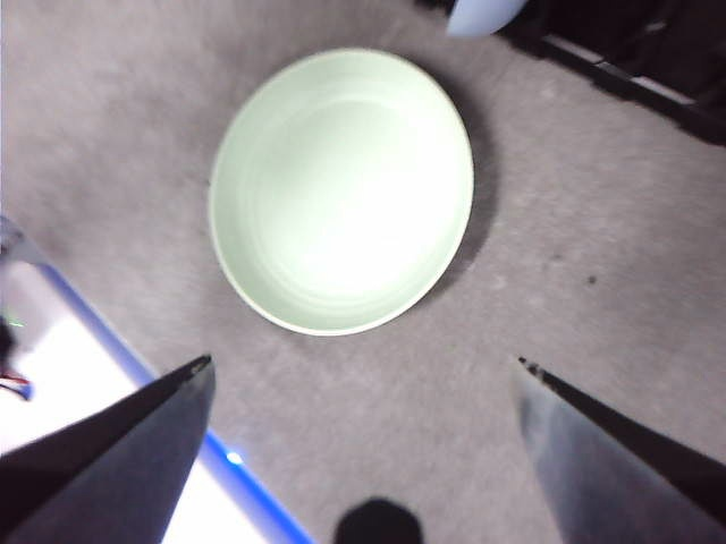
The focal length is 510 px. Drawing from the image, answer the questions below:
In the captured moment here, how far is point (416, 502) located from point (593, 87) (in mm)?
288

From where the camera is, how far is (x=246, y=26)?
0.420 meters

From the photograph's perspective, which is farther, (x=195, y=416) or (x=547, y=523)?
(x=547, y=523)

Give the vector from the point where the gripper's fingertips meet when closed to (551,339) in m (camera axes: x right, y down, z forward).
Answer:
(0.111, 0.017, 0.181)

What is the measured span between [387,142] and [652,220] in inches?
6.98

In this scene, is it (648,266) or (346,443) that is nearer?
(648,266)

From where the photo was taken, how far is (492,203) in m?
0.336

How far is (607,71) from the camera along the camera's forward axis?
0.298 m

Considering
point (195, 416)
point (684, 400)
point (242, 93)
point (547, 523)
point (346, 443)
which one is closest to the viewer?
point (195, 416)

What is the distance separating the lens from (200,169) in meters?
0.425

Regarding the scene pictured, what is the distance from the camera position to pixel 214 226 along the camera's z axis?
380mm

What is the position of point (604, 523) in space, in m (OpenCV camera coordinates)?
(0.042, 0.046, 0.094)

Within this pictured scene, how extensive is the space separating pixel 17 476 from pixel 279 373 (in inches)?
12.73

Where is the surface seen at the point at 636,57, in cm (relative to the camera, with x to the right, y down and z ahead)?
(14.5, -11.7, 28.2)

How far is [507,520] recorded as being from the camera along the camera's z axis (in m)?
0.316

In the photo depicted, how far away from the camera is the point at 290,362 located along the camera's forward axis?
0.380 m

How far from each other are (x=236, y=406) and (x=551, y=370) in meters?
0.232

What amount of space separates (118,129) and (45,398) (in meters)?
0.250

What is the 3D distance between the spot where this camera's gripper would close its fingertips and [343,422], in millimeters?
241

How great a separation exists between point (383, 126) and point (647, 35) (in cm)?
16.9

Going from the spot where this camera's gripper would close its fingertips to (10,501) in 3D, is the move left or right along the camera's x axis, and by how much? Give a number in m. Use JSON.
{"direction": "left", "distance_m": 0.045}

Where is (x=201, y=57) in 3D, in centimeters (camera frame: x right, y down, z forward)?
(-14.4, -18.0, 43.4)

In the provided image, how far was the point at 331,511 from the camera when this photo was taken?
1.171 feet

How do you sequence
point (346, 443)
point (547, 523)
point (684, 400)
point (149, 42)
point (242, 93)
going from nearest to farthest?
1. point (684, 400)
2. point (547, 523)
3. point (346, 443)
4. point (242, 93)
5. point (149, 42)

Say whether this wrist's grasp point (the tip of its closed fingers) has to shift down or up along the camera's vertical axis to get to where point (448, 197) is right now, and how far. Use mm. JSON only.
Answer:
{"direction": "up", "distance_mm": 75}

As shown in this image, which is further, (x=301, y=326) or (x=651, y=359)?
(x=301, y=326)

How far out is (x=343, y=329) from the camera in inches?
13.49
